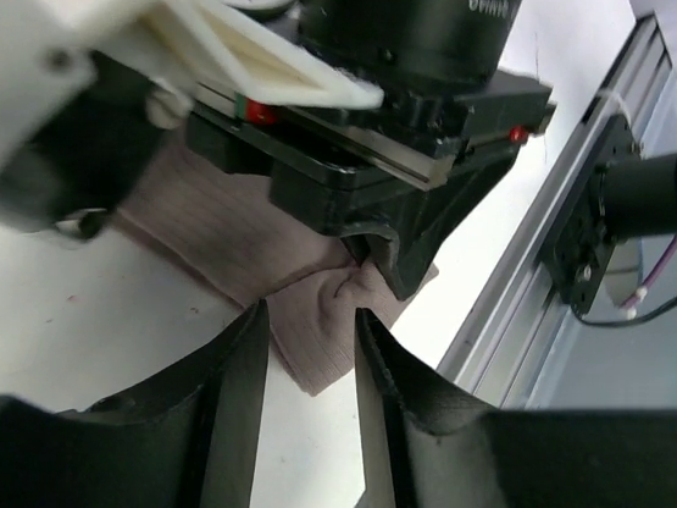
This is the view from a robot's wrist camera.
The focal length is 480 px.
- I need to know: is the spot at <88, 202> nearer the camera than the spot at <645, 49> is?
[A] Yes
[B] No
- A
- Say which is nearer to the lens: the spot at <116, 101> or the spot at <139, 203>.
[A] the spot at <139, 203>
[B] the spot at <116, 101>
- B
- Which is closer: the spot at <675, 5>, the spot at <239, 54>?
[A] the spot at <239, 54>
[B] the spot at <675, 5>
- A
- Quick check: how far is the spot at <139, 203> from the spot at <116, 101>?
[A] 11.0 centimeters
[B] 21.9 centimeters
- A
